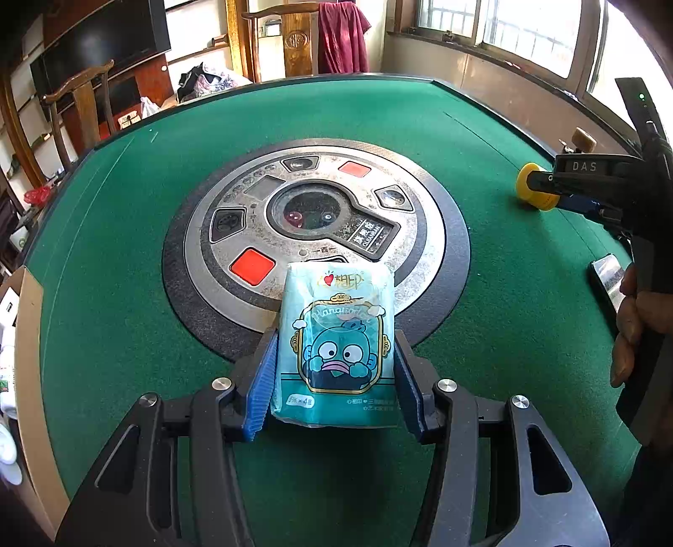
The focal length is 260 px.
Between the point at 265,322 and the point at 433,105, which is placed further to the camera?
the point at 433,105

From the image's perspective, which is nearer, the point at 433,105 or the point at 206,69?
the point at 433,105

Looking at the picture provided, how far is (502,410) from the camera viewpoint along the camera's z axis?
65 mm

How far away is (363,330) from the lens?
106mm

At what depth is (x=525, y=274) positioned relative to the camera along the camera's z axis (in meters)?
0.154

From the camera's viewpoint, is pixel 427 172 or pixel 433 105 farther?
pixel 433 105

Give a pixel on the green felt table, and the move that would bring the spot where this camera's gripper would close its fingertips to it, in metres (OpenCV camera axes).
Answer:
(126, 295), offset (-0.148, -0.021, 0.013)

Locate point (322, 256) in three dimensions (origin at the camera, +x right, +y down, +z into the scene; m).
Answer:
(-0.007, -0.012, 0.160)

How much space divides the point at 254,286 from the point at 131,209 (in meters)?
0.179

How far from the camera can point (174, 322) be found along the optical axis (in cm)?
13.4

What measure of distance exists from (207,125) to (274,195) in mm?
233

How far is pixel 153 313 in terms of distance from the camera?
13.6 cm

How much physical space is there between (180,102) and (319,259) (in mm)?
1949

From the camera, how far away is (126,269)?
15.6 centimetres

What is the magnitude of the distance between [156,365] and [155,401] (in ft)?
0.229

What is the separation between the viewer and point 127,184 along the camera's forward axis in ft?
0.742

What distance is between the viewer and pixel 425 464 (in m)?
0.093

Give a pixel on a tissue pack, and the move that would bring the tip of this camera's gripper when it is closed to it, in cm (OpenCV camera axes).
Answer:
(339,345), offset (0.3, -0.6, -2.7)

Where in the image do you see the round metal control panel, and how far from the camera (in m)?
(316, 219), 0.179 m

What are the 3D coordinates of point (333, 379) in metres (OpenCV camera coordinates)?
(0.000, 0.041, 0.098)
